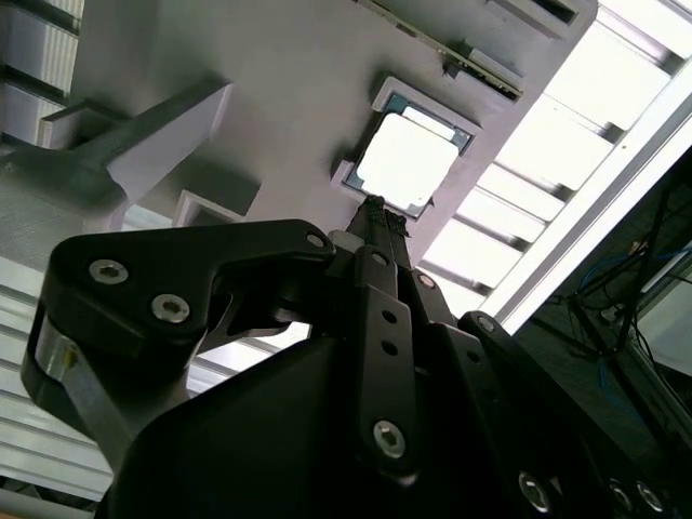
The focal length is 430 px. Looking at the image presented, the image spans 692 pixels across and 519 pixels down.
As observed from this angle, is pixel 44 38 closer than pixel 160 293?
No

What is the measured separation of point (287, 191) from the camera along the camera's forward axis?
25.1cm

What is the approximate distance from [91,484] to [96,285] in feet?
1.585

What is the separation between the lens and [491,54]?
20.7 cm

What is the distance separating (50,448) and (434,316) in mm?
453

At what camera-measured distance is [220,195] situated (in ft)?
0.729

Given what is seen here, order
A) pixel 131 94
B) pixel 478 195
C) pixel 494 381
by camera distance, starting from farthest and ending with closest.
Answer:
1. pixel 478 195
2. pixel 131 94
3. pixel 494 381

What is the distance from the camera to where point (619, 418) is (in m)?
1.583

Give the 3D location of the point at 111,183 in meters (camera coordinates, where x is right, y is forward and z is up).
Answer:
(-0.062, 0.113, 0.020)

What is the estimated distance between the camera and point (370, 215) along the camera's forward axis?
0.513 feet

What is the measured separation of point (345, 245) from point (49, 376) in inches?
3.17

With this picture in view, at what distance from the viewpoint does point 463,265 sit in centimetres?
28.2

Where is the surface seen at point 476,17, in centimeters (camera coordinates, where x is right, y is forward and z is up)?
(6.2, 19.9, 11.2)

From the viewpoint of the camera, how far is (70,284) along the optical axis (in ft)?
0.223

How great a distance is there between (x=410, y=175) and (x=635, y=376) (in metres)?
0.993

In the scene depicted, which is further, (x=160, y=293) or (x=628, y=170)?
(x=628, y=170)

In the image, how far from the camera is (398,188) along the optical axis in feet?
0.759

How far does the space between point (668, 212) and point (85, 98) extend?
1.318m

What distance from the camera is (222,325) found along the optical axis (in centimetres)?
9.8

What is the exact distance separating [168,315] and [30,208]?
0.203 feet

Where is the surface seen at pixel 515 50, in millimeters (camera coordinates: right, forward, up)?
(83, 206, 100)

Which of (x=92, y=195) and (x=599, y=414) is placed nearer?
(x=92, y=195)

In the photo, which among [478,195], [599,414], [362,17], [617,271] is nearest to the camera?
[362,17]
